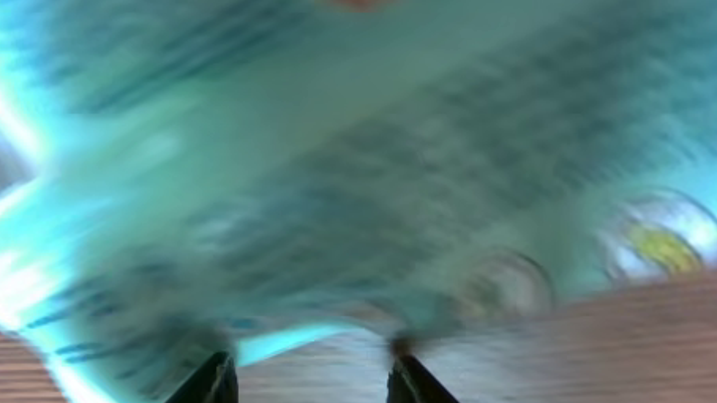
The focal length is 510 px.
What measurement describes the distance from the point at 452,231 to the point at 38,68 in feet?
0.23

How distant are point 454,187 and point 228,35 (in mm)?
41

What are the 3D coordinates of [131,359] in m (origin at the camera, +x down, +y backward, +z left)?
(0.031, -0.097, 0.045)

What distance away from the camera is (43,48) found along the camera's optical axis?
0.07 meters

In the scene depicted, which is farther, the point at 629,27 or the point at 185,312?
the point at 185,312

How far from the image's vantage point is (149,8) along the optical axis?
71 mm

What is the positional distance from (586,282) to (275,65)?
0.06 m

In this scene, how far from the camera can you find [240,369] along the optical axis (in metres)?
0.11

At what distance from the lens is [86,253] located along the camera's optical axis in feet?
0.28

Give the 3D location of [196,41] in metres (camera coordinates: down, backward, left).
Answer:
(-0.023, -0.073, 0.024)

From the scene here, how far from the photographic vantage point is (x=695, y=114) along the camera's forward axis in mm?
77

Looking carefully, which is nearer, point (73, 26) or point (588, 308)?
point (73, 26)

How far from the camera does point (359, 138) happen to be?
79mm

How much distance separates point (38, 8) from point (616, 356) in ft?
0.38

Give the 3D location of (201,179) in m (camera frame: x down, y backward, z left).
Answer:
(-0.004, -0.081, 0.026)

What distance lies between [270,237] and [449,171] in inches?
1.23

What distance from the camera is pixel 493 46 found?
0.07 meters

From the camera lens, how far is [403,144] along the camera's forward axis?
8.0 cm

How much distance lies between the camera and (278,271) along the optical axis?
89 millimetres

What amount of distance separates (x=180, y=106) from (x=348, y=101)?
26 millimetres
